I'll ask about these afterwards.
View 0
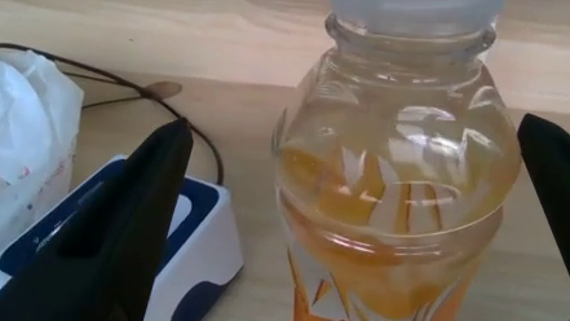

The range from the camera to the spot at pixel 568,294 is 26.0 centimeters.
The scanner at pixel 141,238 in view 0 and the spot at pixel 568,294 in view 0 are 28.1 centimeters apart.
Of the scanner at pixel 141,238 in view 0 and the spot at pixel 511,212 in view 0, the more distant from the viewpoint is the spot at pixel 511,212 in view 0.
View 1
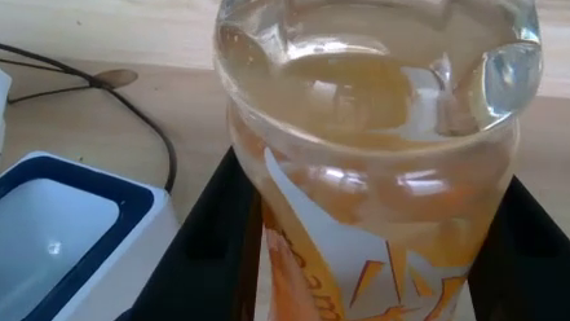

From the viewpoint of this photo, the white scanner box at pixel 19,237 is 19.8 centimeters away.
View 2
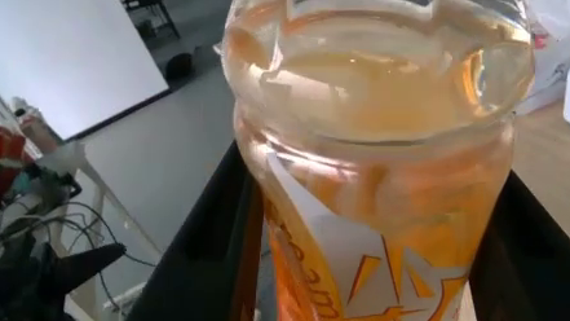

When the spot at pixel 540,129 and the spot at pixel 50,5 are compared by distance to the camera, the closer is the spot at pixel 540,129.
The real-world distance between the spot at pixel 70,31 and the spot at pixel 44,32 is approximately 17.4 centimeters.
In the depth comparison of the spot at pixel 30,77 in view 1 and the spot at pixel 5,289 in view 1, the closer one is the spot at pixel 5,289 in view 1.
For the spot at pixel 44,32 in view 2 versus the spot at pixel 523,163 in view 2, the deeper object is the spot at pixel 44,32 in view 2.
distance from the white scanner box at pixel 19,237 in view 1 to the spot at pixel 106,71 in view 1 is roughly 32.5 centimeters
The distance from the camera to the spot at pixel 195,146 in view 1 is 36.4 centimeters.
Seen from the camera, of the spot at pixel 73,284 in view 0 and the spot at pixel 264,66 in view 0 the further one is the spot at pixel 264,66 in view 0.
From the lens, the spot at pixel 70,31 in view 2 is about 327.1 centimeters away.
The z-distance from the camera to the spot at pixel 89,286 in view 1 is 17.2 centimeters.
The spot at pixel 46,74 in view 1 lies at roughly 48.2 centimeters from the camera.
